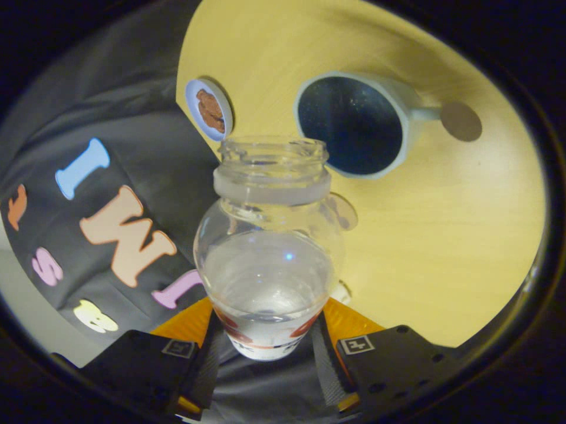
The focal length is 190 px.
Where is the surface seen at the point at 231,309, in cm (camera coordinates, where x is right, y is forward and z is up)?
(-2.2, 7.2, -4.9)

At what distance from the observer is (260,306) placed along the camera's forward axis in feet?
0.226

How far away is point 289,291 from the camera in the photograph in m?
0.070

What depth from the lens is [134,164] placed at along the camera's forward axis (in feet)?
1.838

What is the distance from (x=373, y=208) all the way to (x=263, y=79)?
0.287m

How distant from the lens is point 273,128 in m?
0.313

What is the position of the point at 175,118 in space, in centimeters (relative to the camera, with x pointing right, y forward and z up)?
(-42.5, 60.7, 44.7)

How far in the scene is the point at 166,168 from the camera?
24.58 inches

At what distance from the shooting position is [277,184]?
0.213 feet

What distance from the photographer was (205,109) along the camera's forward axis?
377 millimetres

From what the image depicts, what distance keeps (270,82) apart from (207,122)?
259mm

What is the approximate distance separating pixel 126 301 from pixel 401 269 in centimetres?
98.7

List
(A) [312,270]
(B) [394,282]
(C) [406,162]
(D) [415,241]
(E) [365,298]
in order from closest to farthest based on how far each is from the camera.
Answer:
(A) [312,270]
(C) [406,162]
(D) [415,241]
(B) [394,282]
(E) [365,298]

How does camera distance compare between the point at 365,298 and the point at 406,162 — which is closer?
the point at 406,162

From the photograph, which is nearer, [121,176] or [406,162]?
[406,162]

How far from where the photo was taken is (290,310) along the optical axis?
7.1 centimetres

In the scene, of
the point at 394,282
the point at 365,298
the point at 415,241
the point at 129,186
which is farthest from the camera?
the point at 129,186

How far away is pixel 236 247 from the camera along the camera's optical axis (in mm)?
70

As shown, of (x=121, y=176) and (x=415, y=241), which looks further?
(x=121, y=176)

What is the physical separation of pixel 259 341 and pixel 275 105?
0.334m

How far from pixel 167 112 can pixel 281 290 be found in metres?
0.862

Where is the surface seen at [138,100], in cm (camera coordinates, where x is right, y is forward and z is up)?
(-59.3, 50.3, 56.3)
